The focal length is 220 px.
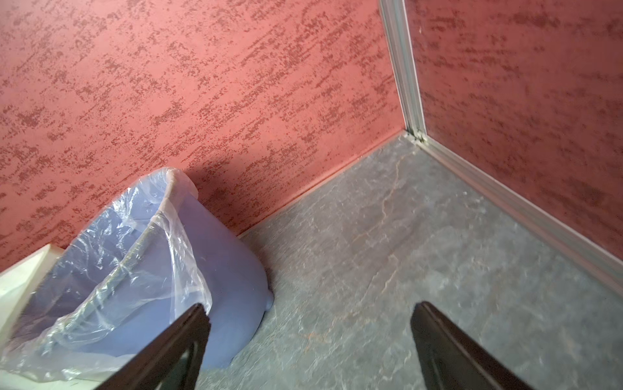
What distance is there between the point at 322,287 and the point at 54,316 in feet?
1.243

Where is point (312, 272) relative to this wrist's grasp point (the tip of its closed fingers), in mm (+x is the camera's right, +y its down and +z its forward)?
(10, 98, 338)

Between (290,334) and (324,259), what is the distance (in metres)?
0.135

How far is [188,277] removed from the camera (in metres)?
0.258

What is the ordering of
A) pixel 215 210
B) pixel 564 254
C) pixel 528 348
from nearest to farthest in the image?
1. pixel 528 348
2. pixel 564 254
3. pixel 215 210

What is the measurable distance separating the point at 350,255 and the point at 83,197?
0.583 meters

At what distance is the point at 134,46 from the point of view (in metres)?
0.355

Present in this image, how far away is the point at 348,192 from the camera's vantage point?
517mm

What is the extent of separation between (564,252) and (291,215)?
0.470 meters

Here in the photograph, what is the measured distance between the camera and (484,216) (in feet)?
1.133

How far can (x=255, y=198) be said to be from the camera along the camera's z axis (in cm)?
58.5

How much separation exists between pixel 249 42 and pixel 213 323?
1.412ft

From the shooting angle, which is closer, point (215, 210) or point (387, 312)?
point (387, 312)

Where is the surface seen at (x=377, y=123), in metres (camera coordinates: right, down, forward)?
(0.174, -0.161, 0.546)

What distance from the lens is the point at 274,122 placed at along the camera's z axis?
48.1 centimetres

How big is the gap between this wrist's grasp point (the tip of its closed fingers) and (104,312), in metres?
0.234

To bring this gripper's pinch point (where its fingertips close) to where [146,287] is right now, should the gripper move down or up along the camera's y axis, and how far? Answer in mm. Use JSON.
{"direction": "down", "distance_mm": 44}

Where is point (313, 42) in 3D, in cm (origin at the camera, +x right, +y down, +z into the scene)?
(1.2, -26.5, 41.4)

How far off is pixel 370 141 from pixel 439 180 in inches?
7.88

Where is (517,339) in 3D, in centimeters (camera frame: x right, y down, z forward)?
(24.2, 15.8, 25.2)

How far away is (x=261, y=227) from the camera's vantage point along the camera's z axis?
1.957 ft

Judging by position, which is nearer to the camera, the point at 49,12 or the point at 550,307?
the point at 550,307

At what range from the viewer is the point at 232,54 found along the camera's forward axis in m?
0.394

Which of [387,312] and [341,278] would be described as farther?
[341,278]

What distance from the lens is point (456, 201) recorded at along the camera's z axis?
0.382m

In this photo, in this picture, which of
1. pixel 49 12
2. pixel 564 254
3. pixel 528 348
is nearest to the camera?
pixel 528 348

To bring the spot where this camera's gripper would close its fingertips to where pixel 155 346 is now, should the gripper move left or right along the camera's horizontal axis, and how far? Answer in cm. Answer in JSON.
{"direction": "left", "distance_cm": 4.9}
